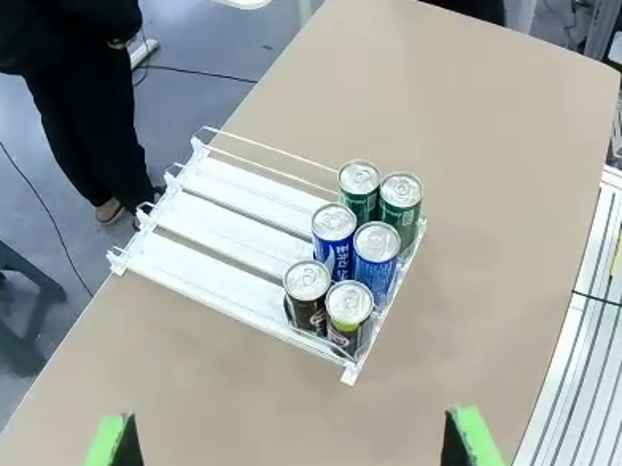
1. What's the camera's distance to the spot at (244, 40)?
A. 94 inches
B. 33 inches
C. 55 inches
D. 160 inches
A
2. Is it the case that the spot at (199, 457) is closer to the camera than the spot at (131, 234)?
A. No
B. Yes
B
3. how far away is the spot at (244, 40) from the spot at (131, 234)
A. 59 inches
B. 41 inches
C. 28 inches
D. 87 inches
B
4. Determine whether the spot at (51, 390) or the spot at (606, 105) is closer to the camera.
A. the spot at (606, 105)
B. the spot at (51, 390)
B
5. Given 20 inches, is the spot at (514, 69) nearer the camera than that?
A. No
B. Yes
A
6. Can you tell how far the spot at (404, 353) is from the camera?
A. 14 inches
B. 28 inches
B
